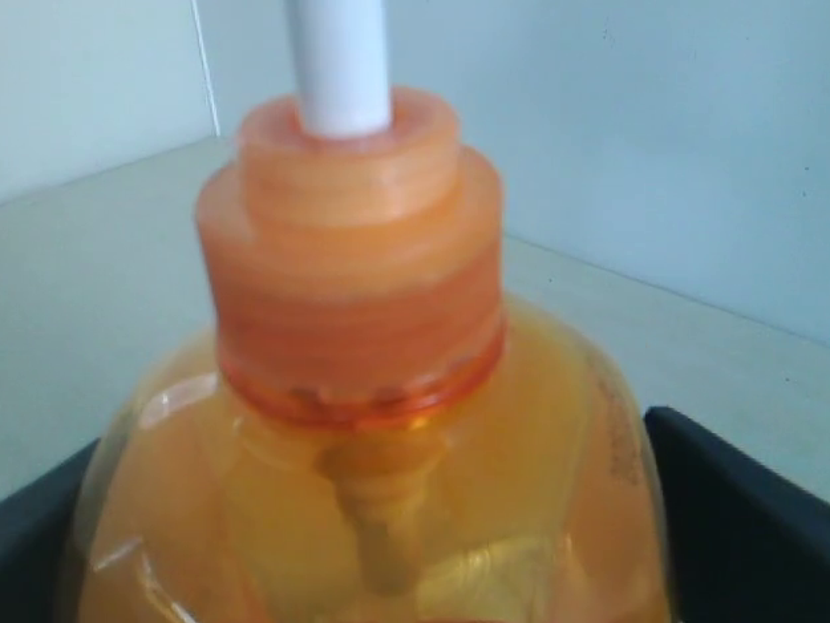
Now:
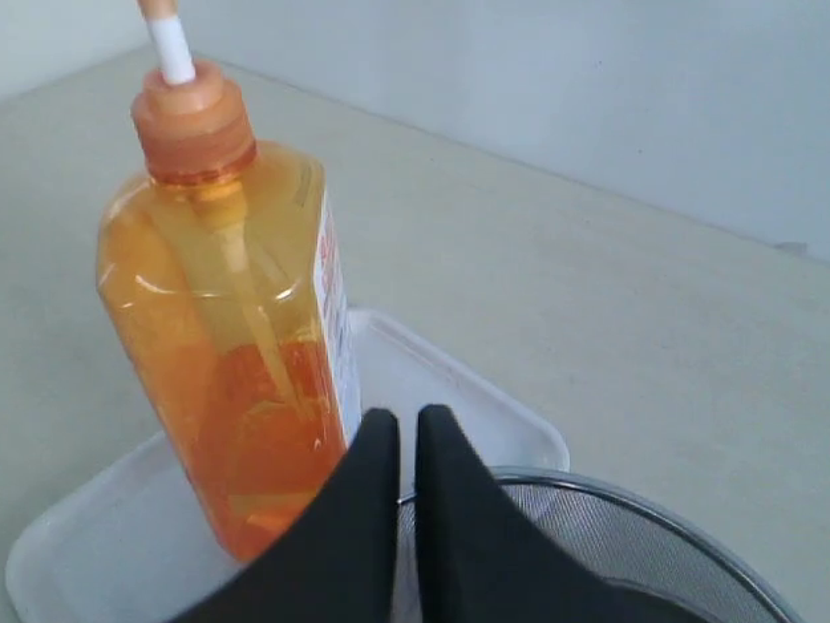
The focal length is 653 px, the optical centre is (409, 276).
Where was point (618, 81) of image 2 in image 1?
[818, 181]
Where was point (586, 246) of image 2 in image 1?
[783, 404]
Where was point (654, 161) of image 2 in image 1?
out of view
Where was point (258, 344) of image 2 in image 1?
out of view
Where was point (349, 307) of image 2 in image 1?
hidden
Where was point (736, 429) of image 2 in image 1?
out of view
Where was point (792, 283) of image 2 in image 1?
out of view
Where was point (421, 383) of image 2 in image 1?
out of view
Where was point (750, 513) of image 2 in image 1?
out of view
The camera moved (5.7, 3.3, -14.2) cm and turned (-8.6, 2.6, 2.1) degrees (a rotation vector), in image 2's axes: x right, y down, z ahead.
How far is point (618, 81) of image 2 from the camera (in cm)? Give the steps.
In image 1: (818, 181)
Lens distortion: small
With the camera's turn undone = (818, 181) rotated by (8.6, -2.6, -2.1) degrees = (786, 67)
Shift in x = 786 − 618 = 168 px
Pixels from centre = 786 − 409 = 377 px
Depth = (focal length × move right − pixels from centre × move ahead) ÷ shift = (653 × 5.7 − 377 × (-14.2)) ÷ 168 = (3722.1 − (-5353.4)) ÷ 168 = 9075.5 ÷ 168 = 54.0 cm
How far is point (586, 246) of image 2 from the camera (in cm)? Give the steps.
In image 1: (783, 404)
Lens distortion: small
With the camera's turn undone = (783, 404) rotated by (8.6, -2.6, -2.1) degrees = (742, 290)
Shift in x = 742 − 586 = 156 px
Pixels from centre = 742 − 409 = 333 px
Depth = (focal length × move right − pixels from centre × move ahead) ÷ shift = (653 × 5.7 − 333 × (-14.2)) ÷ 156 = (3722.1 − (-4728.6)) ÷ 156 = 8450.7 ÷ 156 = 54.2 cm
